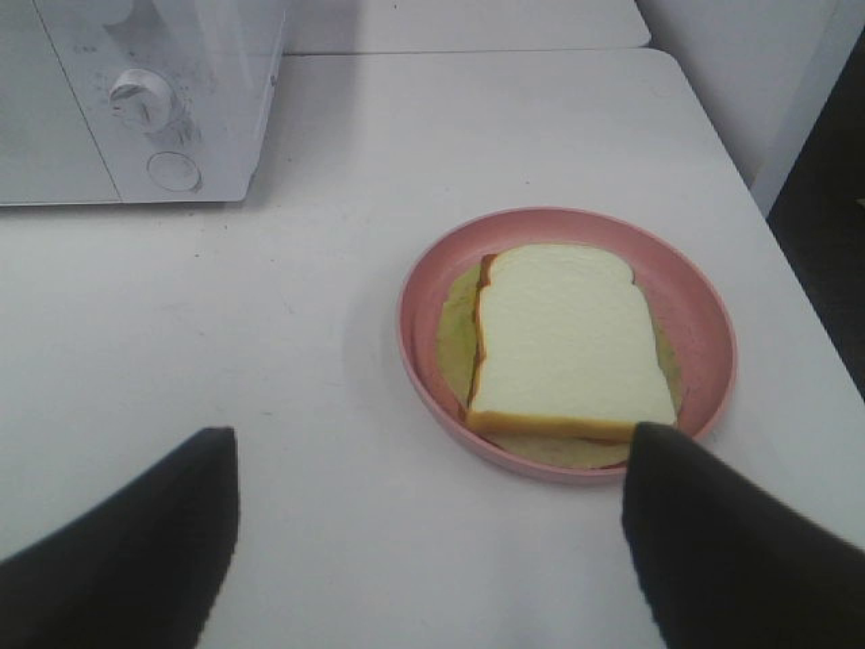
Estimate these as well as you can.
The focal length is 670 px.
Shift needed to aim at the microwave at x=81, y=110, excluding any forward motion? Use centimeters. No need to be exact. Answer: left 23 cm; up 3 cm
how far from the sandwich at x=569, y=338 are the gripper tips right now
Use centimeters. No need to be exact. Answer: 28 cm
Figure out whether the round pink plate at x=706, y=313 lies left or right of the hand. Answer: right
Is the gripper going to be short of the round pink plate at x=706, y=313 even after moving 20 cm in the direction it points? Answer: yep
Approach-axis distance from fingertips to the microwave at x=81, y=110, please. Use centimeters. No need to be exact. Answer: 37 cm
